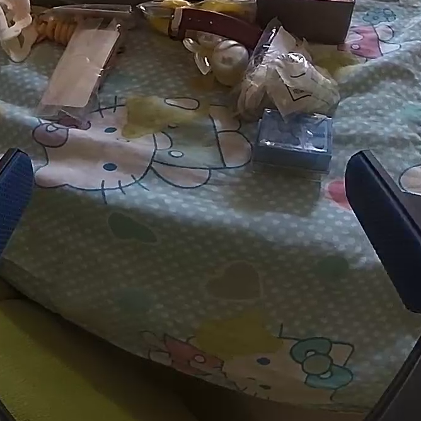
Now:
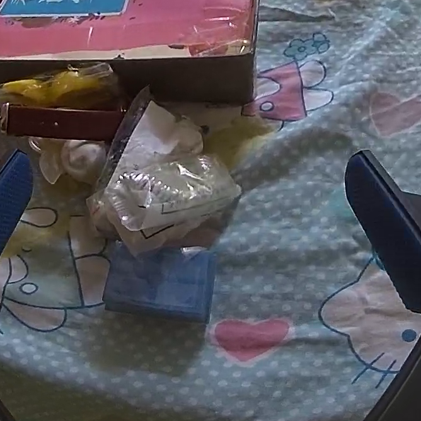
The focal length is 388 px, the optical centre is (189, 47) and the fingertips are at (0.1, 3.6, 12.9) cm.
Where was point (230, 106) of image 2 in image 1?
[327, 44]
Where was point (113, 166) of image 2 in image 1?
[258, 61]
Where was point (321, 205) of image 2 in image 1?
[395, 111]
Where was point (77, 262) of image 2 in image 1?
[218, 135]
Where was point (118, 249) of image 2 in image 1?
[267, 114]
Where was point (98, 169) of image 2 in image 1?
[244, 65]
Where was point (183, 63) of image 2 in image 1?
[304, 3]
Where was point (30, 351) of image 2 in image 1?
[178, 202]
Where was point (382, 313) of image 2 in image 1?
out of view
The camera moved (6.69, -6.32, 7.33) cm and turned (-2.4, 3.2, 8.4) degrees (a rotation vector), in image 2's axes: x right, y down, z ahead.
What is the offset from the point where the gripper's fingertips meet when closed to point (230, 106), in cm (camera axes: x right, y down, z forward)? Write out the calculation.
In image 1: (327, 44)
Lens distortion: small
Corrected for the turn = (327, 44) rotated by (2.4, -3.2, -8.4) degrees = (300, 10)
Disparity in y = 10 - 106 = -96 px
Pixels from centre = 10 - 47 = -37 px
Depth = (focal length · move down - pixels from centre · move ahead) / disparity = (388 · (-6.32) - (-37) · 7.33) / (-96) = (-2452.16 - (-271.21)) / (-96) = -2180.95 / (-96) = 22.7 cm
Right of the camera = (x - centre x) · depth / focal length = (230 - 189) · 22.7 / 388 = 2.4 cm
Down from the camera = (y - centre y) · depth / focal length = (106 - 47) · 22.7 / 388 = 3.5 cm
From the fingertips = (right, down, depth) - fingertips = (2.4, 3.5, 22.7) - (0.1, 3.6, 12.9) = (2.3, -0.1, 9.8) cm
Between the fingers? no
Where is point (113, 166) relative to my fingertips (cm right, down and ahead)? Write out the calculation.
In image 1: (258, 61)
Lens distortion: small
Corrected for the turn = (258, 61) rotated by (2.4, -3.2, -8.4) degrees = (236, 36)
Disparity in y = 36 - 166 = -130 px
Pixels from centre = 36 - 47 = -11 px
Depth = (focal length · move down - pixels from centre · move ahead) / disparity = (388 · (-6.32) - (-11) · 7.33) / (-130) = (-2452.16 - (-80.63)) / (-130) = -2371.53 / (-130) = 18.2 cm
Right of the camera ≈ -3.7 cm
Down from the camera ≈ 5.8 cm
From the fingertips = (right, down, depth) - fingertips = (-3.7, 5.8, 18.2) - (0.1, 3.6, 12.9) = (-3.8, 2.2, 5.3) cm
Between the fingers? no
